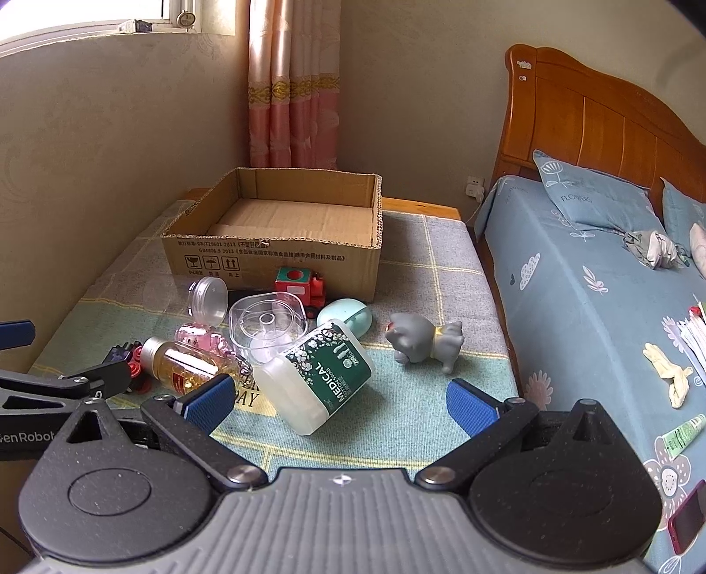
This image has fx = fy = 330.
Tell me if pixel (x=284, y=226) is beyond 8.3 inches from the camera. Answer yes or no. yes
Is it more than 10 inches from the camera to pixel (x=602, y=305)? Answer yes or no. yes
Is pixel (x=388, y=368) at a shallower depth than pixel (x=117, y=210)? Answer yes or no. yes
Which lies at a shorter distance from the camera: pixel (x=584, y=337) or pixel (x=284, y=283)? pixel (x=284, y=283)
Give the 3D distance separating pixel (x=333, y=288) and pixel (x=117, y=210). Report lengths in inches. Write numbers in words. fifteen inches
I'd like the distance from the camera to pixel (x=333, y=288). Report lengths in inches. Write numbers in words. fifteen inches
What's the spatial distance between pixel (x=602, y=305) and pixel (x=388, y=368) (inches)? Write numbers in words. twenty-four inches
